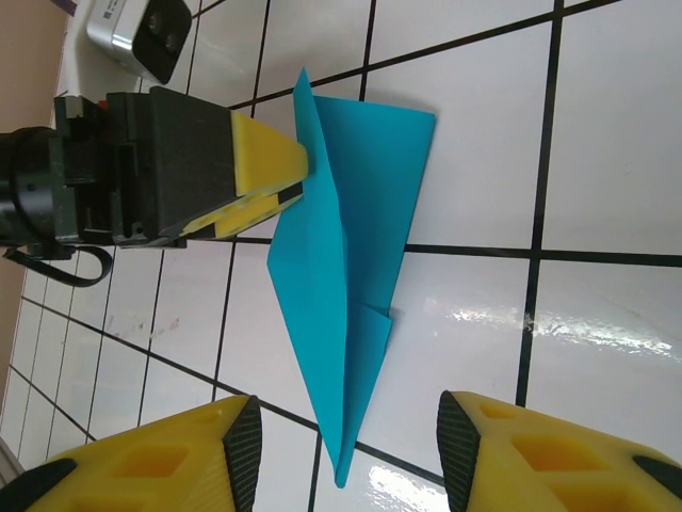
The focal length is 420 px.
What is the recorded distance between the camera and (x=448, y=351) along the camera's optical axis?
186mm

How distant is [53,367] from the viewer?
496 mm

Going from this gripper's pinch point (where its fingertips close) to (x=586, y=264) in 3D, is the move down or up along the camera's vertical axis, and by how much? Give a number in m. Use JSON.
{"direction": "up", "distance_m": 0.033}

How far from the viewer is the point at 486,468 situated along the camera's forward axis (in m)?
0.066

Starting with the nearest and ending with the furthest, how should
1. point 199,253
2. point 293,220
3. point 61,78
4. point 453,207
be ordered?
point 453,207 < point 293,220 < point 199,253 < point 61,78

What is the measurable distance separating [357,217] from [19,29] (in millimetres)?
713

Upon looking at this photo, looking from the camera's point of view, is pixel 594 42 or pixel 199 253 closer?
pixel 594 42

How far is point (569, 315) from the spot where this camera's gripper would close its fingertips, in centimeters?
10.6

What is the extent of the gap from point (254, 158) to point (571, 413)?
0.157m

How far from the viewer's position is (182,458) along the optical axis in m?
0.072

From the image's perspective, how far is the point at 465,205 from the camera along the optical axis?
18.9 cm

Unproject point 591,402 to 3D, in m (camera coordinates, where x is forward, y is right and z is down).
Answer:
(0.149, 0.090, 0.051)

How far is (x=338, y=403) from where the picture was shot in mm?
208

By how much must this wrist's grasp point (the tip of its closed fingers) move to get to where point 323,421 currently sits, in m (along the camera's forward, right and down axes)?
(0.125, -0.011, 0.049)

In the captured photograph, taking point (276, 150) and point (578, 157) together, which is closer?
point (578, 157)

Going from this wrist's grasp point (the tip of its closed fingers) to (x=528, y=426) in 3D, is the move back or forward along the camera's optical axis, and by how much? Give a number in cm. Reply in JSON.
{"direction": "back", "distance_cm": 2.1}

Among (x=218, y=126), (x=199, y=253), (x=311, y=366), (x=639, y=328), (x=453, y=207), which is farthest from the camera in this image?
(x=199, y=253)

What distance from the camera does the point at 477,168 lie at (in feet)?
0.613

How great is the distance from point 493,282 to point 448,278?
0.021 metres

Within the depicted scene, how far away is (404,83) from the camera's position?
0.218 m

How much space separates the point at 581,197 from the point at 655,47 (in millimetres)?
57

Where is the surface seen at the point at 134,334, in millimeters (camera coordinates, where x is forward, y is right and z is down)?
(375, -184, 66)

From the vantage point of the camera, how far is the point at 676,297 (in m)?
0.137

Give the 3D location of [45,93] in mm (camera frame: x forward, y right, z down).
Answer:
(648, -459, -260)

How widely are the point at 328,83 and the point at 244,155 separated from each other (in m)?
0.109

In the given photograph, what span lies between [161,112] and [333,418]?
161mm

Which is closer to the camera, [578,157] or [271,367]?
[578,157]
